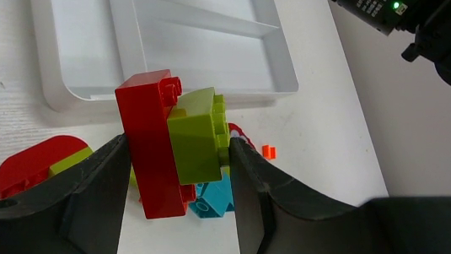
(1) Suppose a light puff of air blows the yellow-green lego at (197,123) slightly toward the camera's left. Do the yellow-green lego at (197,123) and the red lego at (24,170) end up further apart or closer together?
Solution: Closer together
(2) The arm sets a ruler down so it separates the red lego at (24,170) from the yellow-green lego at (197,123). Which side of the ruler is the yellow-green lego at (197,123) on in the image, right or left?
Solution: Right
